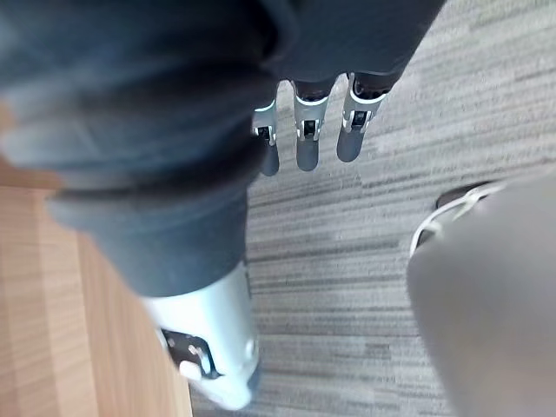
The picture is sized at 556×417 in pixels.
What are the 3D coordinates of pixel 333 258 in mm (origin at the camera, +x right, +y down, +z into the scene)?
(139, 87, 586)

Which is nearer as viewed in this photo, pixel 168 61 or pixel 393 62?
pixel 168 61

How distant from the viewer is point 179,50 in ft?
0.135

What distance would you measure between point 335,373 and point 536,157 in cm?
56.7

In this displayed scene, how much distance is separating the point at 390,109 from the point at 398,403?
0.605 metres

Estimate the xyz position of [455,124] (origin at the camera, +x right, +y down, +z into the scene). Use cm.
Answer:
(33.8, -17.3, 48.0)

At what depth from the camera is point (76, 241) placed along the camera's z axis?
874 millimetres

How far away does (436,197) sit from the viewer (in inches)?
19.55

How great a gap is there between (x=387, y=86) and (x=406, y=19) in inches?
2.51

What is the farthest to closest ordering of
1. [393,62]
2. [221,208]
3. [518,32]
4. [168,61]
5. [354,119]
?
1. [518,32]
2. [354,119]
3. [393,62]
4. [221,208]
5. [168,61]

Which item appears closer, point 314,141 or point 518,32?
point 314,141

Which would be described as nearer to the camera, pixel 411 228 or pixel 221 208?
pixel 221 208

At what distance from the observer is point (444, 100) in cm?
48.6

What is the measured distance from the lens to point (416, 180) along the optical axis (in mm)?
510

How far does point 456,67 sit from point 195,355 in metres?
0.622

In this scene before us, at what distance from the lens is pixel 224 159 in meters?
0.060

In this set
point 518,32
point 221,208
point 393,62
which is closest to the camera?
point 221,208

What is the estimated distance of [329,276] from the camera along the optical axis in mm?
593

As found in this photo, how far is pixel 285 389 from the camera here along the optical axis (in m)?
0.658

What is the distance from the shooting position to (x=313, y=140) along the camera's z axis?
173 millimetres

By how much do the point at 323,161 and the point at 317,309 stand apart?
0.340 metres

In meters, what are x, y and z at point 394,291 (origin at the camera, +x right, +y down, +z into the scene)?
(0.253, 0.147, 0.536)

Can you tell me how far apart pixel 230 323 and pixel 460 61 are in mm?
616
